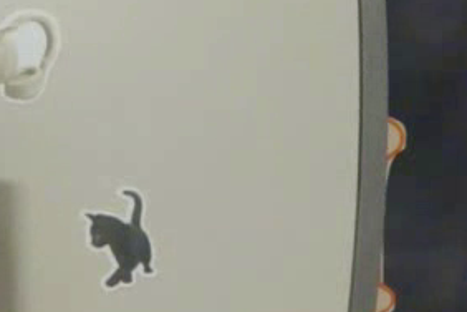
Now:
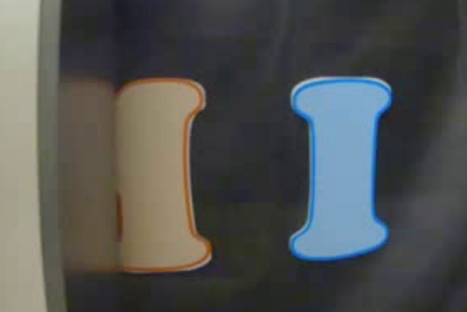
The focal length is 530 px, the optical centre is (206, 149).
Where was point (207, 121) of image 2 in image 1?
[405, 163]
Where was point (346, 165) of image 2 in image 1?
out of view
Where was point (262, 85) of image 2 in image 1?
[462, 125]
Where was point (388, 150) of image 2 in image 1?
out of view
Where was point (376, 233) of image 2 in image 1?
out of view
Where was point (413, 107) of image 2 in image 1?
out of view
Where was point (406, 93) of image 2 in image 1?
out of view
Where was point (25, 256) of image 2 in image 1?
out of view
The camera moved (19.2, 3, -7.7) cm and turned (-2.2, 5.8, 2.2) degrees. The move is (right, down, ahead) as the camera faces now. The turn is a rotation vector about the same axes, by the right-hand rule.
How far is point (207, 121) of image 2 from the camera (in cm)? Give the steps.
In image 1: (405, 163)
Lens distortion: too large to triangulate
Estimated depth ~ 76.7 cm
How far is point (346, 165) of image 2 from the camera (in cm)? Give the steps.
In image 1: out of view, so can't triangulate
Estimated depth ~ 79.2 cm
